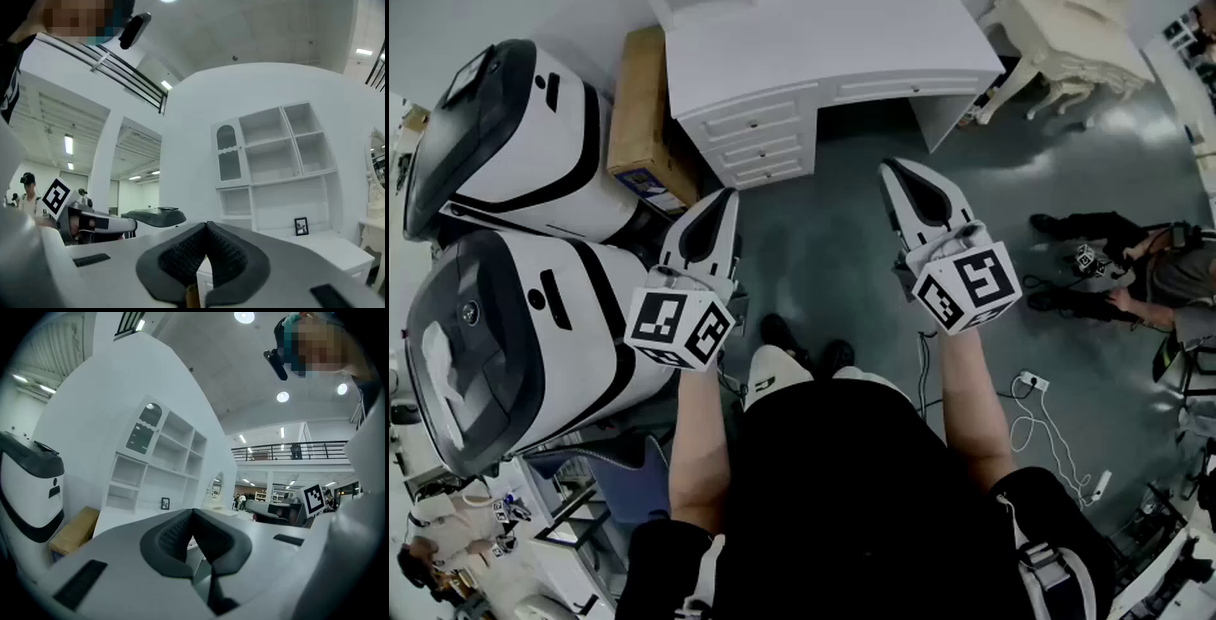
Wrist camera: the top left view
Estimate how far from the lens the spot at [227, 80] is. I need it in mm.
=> 1676 mm.
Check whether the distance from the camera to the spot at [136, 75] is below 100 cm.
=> No.
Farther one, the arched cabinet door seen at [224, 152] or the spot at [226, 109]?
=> The spot at [226, 109].
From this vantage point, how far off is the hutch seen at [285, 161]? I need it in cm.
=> 85.7 cm.
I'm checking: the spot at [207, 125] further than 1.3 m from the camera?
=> Yes.
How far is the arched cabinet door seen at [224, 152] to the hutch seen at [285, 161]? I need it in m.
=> 0.629 m.
